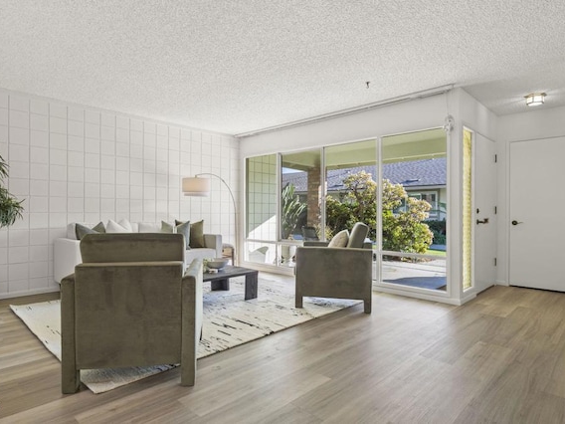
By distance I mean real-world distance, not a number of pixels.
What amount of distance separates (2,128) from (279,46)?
356 centimetres

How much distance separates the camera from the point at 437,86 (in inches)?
162

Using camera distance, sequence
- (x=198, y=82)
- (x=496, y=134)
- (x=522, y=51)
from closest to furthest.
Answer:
(x=522, y=51) → (x=198, y=82) → (x=496, y=134)

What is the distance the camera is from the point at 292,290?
4.71 metres

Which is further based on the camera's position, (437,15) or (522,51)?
(522,51)

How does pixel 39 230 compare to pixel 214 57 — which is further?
pixel 39 230

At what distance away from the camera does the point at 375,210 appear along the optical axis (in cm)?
492

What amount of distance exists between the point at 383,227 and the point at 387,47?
2.44 metres

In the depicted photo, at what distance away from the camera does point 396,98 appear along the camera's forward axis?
14.8ft

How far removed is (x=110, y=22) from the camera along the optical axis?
2660 millimetres

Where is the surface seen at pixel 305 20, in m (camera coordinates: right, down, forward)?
(0.17, -1.44, 2.65)

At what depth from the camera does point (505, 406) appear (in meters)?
1.96

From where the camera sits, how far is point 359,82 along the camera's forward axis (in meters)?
3.95

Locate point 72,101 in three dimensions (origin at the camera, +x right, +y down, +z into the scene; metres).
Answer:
(-2.80, -1.47, 4.61)

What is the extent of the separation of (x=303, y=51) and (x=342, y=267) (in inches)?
84.4

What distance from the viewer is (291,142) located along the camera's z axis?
235 inches

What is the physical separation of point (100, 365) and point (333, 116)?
14.6 feet

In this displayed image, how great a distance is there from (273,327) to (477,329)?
186cm

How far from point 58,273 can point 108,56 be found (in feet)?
9.14

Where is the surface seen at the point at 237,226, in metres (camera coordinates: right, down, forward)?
(-0.88, 0.28, 6.83)

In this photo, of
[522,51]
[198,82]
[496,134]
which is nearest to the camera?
[522,51]

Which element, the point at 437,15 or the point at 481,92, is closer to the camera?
the point at 437,15

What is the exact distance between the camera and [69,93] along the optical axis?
4277 mm
